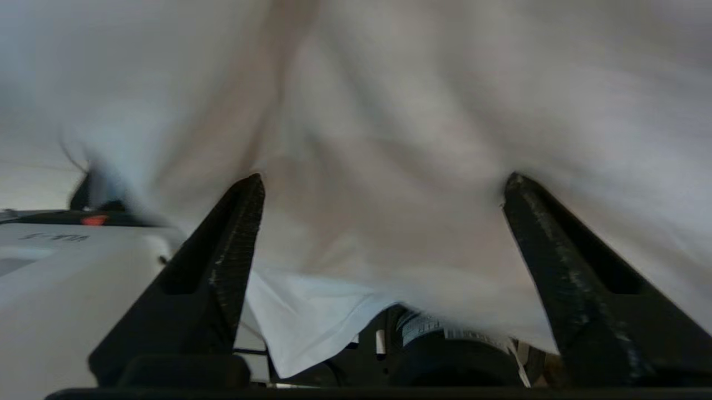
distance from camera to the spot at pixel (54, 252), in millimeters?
~289 mm

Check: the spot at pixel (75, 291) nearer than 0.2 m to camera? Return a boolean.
false

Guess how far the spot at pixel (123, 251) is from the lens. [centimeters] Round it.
~30 cm

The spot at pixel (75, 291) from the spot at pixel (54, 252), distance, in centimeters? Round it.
~5 cm

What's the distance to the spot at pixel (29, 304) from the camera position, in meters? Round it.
~0.23 m

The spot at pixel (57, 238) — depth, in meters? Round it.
~0.32 m

